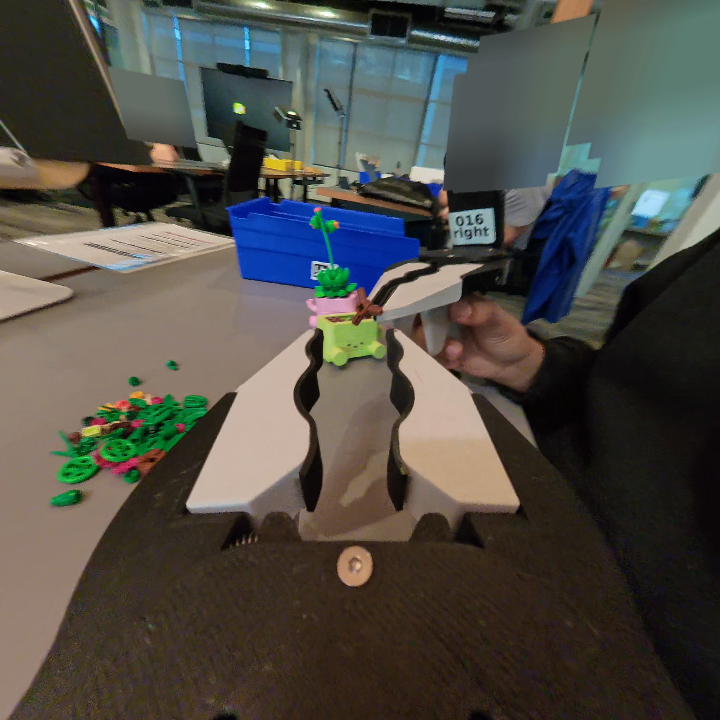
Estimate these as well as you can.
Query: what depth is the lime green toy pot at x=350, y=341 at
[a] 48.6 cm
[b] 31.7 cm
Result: b
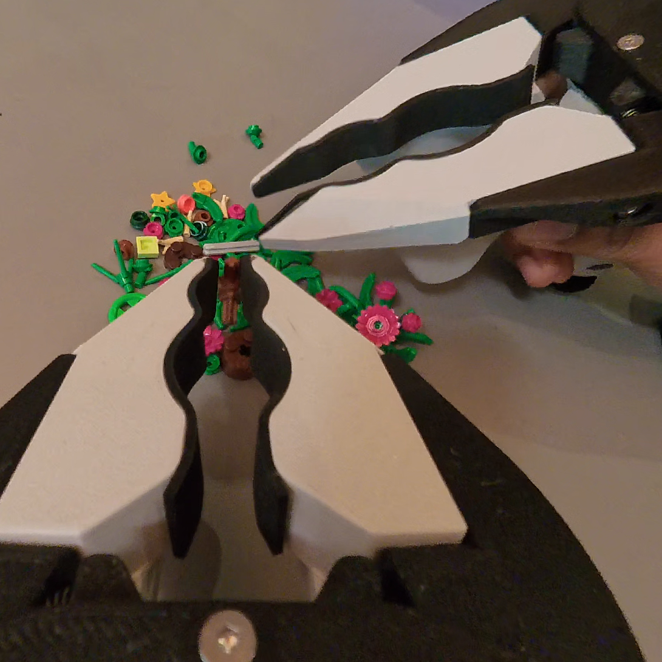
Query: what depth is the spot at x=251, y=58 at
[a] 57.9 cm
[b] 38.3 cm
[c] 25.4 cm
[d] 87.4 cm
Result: c
